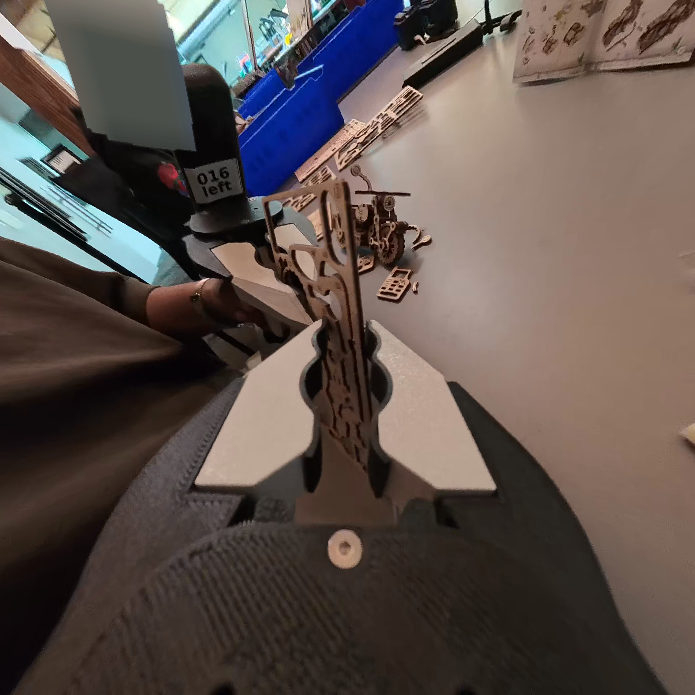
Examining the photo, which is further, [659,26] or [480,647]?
[659,26]

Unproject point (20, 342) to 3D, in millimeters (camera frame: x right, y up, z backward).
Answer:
(-260, 4, -232)

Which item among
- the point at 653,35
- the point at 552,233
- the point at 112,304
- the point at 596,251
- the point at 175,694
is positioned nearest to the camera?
the point at 175,694

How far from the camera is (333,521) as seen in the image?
0.615 ft

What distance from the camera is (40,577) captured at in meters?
0.17

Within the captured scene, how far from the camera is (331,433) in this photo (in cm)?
20.4

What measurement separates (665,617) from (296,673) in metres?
0.14

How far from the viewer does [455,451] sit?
7.1 centimetres

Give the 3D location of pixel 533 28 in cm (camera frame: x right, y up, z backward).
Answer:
(19.2, 33.0, -30.2)

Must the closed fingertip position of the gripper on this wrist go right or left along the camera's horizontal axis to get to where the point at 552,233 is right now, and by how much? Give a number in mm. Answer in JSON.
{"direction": "right", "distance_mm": 148}

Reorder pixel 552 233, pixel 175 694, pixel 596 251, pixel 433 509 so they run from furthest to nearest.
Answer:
pixel 552 233 > pixel 596 251 > pixel 433 509 > pixel 175 694

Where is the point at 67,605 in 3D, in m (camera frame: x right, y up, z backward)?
(-0.170, -0.156, -0.177)

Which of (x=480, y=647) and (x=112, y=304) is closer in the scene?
(x=480, y=647)

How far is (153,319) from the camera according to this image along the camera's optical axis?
1.127 feet

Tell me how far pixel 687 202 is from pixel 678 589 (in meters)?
0.20

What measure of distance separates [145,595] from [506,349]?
0.643 feet

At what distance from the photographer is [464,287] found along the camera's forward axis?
22.9cm

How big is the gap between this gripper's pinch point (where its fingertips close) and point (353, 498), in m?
0.12

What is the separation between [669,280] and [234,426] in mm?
224

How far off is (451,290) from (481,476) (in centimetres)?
19.2

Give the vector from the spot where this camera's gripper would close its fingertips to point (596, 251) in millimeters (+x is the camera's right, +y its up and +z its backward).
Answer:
(159, 47, -34)

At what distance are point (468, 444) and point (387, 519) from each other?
0.12m

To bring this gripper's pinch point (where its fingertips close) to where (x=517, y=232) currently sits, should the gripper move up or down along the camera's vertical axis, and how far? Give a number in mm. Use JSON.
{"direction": "up", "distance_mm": 76}

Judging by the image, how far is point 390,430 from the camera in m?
0.08

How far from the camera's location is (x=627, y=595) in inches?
4.33

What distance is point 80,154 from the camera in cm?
180.7

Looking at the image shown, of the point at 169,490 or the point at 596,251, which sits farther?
the point at 596,251
